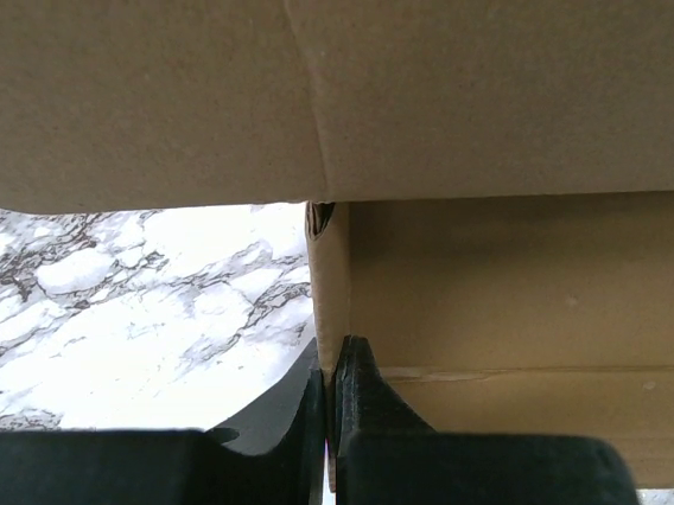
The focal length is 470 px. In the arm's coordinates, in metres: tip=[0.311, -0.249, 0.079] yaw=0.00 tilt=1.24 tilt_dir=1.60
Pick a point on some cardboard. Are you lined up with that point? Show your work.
Cardboard: pixel (116, 103)
Where the gripper would land, going straight down: (337, 348)
Gap right in the picture ≈ -0.018 m
Gap up in the picture ≈ 0.010 m
Picture right, in the arm's axes = (cos(yaw), sin(yaw)) = (cos(0.00), sin(0.00)) = (1.000, 0.000)
Picture up, in the arm's axes = (-sin(yaw), cos(yaw)) = (0.000, 1.000)
Move = gap right * picture right + gap up * picture up = -0.018 * (1.000, 0.000) + 0.010 * (0.000, 1.000) = (-0.018, 0.010) m
New position = tip + move = (0.311, -0.249) + (-0.018, 0.010) = (0.293, -0.239) m
Length of the move = sqrt((-0.018)^2 + 0.010^2) = 0.021 m
Lined up (within 0.02 m)? 0.021 >= 0.02, so no
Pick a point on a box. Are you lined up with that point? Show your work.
Box: pixel (513, 168)
Where the gripper would land, going straight down: (337, 348)
Gap right in the picture ≈ 0.037 m
Gap up in the picture ≈ 0.008 m
Picture right, in the arm's axes = (cos(yaw), sin(yaw)) = (cos(0.00), sin(0.00)) = (1.000, 0.000)
Picture up, in the arm's axes = (-sin(yaw), cos(yaw)) = (0.000, 1.000)
Move = gap right * picture right + gap up * picture up = 0.037 * (1.000, 0.000) + 0.008 * (0.000, 1.000) = (0.037, 0.008) m
New position = tip + move = (0.311, -0.249) + (0.037, 0.008) = (0.348, -0.241) m
Length of the move = sqrt(0.037^2 + 0.008^2) = 0.038 m
Lined up (within 0.02 m)? 0.038 >= 0.02, so no
